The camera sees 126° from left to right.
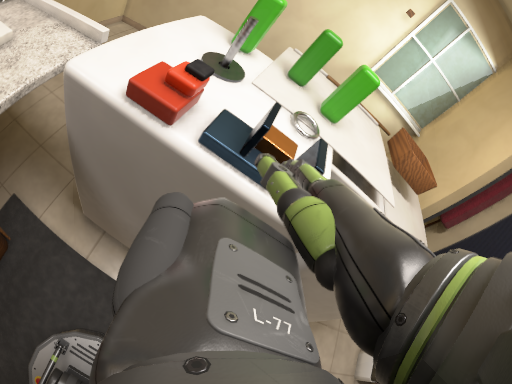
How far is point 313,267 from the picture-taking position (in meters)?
0.102

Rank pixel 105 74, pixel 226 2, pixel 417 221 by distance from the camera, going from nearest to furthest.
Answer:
pixel 105 74 < pixel 417 221 < pixel 226 2

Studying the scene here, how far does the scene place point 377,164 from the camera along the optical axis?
93.7cm

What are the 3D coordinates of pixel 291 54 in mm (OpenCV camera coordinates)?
(183, -710, 1048)

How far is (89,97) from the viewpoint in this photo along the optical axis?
0.401 m

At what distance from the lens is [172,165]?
478 millimetres

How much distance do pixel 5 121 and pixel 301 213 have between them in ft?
6.335

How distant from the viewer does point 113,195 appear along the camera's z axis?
690 millimetres

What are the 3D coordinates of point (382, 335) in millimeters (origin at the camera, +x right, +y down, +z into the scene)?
(40, 45, 56)

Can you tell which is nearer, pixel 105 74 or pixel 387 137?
pixel 105 74

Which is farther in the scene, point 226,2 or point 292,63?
point 226,2

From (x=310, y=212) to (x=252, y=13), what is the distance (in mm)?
824

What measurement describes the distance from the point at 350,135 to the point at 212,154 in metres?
0.678

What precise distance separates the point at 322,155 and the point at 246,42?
57.5cm

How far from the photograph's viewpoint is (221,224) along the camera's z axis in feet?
0.282

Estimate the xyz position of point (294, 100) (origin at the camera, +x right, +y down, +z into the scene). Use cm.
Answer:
(13.5, -32.2, 76.7)

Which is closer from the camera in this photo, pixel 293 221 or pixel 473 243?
pixel 293 221

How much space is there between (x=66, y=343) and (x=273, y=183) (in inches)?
39.18

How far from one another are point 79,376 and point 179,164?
86.6 centimetres

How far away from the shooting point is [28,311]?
61.2 centimetres

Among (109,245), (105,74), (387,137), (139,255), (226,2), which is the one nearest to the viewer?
(139,255)

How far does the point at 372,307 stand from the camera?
0.203ft

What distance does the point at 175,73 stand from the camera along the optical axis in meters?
0.393
